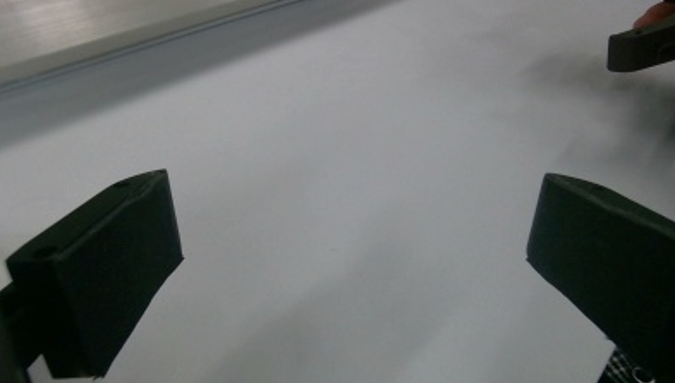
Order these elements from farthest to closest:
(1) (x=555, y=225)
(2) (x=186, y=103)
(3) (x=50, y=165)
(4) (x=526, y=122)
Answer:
1. (4) (x=526, y=122)
2. (2) (x=186, y=103)
3. (3) (x=50, y=165)
4. (1) (x=555, y=225)

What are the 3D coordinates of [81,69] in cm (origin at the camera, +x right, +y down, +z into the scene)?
(-15.7, -7.5, 22.4)

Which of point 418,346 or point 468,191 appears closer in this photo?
point 418,346

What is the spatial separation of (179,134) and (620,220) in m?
0.195

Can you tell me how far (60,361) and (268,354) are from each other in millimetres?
87

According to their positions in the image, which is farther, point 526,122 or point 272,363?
point 526,122

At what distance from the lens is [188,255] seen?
0.158 meters

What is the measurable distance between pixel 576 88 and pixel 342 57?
182mm

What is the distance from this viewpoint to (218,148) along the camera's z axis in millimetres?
200

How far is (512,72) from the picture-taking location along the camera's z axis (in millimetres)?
292

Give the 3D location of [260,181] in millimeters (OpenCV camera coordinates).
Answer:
(-39, -5, 190)

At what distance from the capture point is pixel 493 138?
239 mm

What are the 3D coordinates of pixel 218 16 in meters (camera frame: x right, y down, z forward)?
(-0.087, -0.128, 0.270)

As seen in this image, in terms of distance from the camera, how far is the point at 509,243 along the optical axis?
188 mm

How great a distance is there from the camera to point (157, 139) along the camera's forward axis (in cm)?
19.7

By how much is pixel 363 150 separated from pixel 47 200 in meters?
0.157

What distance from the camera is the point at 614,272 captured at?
0.071 meters

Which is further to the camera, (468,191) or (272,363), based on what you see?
(468,191)

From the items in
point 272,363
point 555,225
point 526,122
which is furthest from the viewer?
point 526,122

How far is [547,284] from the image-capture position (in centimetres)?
17.6

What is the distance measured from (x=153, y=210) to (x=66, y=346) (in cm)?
3.1

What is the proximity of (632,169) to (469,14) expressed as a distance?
194mm

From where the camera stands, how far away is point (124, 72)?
22.8 cm
